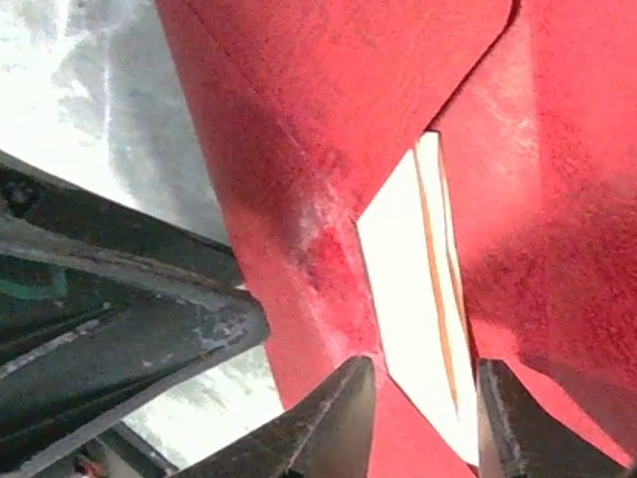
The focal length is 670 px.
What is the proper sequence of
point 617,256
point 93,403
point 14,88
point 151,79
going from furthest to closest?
point 14,88, point 151,79, point 93,403, point 617,256

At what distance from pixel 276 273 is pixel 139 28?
0.07 m

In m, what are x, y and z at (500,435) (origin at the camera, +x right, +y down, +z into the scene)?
(0.026, 0.028, 0.092)

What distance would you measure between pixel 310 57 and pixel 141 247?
8.7cm

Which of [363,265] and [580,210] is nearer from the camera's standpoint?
[580,210]

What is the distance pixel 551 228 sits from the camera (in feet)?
0.41

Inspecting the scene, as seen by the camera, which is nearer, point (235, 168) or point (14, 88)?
point (235, 168)

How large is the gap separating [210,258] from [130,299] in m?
0.05

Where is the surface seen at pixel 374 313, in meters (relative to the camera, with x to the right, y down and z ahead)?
(0.015, 0.020, 0.175)

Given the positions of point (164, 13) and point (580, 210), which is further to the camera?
point (164, 13)

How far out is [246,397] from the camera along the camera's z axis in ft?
0.88

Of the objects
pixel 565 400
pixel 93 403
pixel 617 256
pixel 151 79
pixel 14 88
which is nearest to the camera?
pixel 617 256

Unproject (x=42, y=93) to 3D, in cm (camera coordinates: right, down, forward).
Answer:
(-9.2, -4.9, 25.5)

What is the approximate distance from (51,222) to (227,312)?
0.201 ft

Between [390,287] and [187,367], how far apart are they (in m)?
0.05

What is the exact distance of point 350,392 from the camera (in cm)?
11.9

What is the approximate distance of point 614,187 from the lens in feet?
0.37

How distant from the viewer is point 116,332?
16.5cm

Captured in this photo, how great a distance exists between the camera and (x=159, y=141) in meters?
0.22

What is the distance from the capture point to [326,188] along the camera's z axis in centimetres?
16.5

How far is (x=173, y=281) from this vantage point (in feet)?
0.54

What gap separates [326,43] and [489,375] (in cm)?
7.6

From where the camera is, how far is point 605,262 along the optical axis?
119 millimetres
